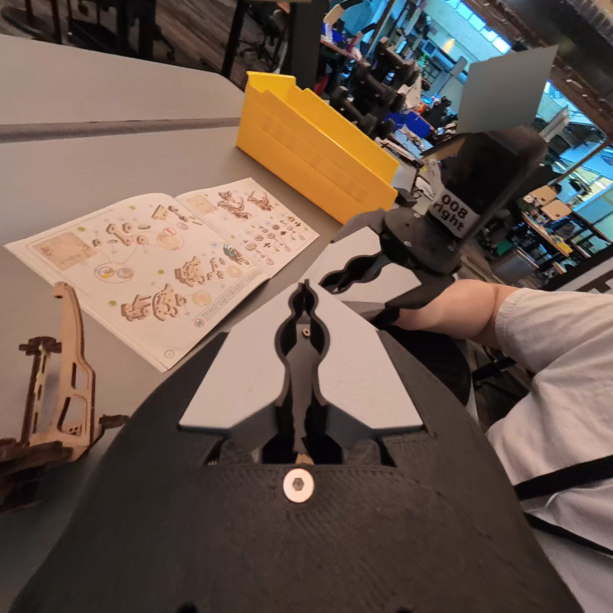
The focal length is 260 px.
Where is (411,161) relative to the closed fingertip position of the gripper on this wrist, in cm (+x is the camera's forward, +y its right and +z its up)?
(127.2, 58.2, 79.0)

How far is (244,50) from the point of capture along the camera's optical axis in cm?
352.6

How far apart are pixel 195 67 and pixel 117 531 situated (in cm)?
354.0

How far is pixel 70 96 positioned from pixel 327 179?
1.111 feet

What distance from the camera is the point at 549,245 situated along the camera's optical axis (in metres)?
3.878

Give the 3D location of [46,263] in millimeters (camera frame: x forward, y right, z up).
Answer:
(184, -186, 30)

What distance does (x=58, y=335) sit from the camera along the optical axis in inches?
6.50

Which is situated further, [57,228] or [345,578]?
[57,228]

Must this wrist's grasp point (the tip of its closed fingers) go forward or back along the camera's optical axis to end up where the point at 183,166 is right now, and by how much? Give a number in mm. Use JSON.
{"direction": "forward", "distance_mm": 181}

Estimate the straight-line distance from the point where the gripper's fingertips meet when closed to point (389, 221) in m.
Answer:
0.108

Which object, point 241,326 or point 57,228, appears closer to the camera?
point 241,326

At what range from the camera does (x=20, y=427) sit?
0.441 ft

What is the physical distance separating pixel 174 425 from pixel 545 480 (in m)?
0.343

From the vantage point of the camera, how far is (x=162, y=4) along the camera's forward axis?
3101 millimetres

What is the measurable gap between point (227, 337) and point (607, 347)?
40.4 centimetres

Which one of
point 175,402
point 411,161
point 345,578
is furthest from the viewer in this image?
point 411,161

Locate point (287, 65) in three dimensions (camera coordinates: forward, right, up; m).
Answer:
(0.905, -0.066, 0.849)

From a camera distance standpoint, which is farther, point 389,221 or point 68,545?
point 389,221

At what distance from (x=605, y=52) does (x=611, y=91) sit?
0.573 m

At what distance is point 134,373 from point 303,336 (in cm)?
14.9

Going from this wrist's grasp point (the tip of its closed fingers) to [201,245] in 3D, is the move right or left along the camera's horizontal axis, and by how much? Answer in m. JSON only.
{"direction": "left", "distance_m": 0.102}

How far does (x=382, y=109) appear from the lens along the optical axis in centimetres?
90.9

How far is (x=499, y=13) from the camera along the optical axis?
422.1 cm

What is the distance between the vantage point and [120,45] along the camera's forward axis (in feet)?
4.561

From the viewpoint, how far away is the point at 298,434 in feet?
0.683

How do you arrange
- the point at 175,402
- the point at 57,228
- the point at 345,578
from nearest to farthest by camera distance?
the point at 345,578 → the point at 175,402 → the point at 57,228

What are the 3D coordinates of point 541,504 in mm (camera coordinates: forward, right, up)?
(248, 226, -191)
